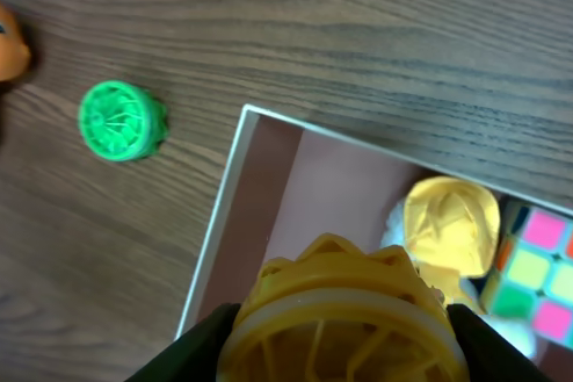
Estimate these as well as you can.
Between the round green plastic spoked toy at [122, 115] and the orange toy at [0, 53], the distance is 9.1 centimetres.
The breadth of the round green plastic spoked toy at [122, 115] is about 5.4 centimetres.
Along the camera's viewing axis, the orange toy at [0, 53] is 24.4 centimetres out.
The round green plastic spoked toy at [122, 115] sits 24.1 centimetres from the camera.
